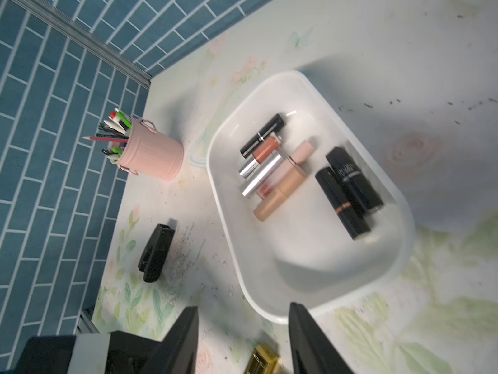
<question>To get to the white storage box near <308, 259>, which way along the depth axis does the pink pen cup near <153, 155> move, closer to the camera or farther from it?
1. closer
2. farther</question>
<answer>1</answer>
<question>Keeping the white storage box near <308, 259> where it is, which way must the pink pen cup near <153, 155> be moved to reach it, right or left?
1. left
2. right</question>
<answer>2</answer>
<question>Regarding the picture, is the white storage box near <308, 259> down or up from the pink pen cup near <153, 155>?
1. down
2. up</question>
<answer>1</answer>
